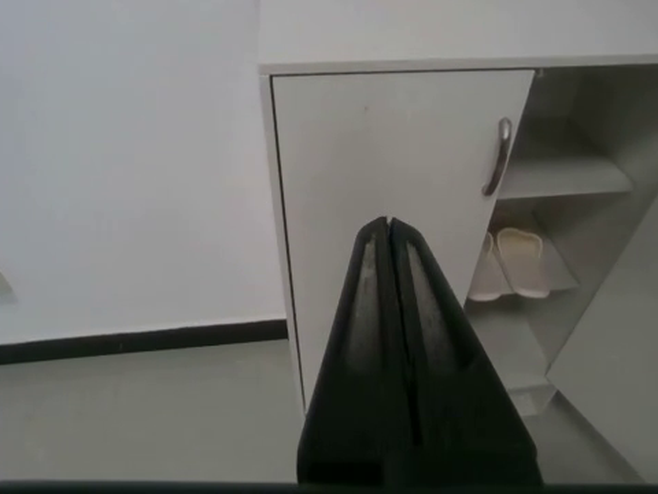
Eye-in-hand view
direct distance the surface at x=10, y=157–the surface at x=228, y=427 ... 26.0in
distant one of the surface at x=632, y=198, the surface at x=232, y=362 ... The surface at x=232, y=362
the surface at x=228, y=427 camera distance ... 39.2in
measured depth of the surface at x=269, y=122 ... 16.6in
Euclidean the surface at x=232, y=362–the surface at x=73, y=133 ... 24.0in
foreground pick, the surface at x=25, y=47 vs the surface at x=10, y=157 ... The surface at x=25, y=47
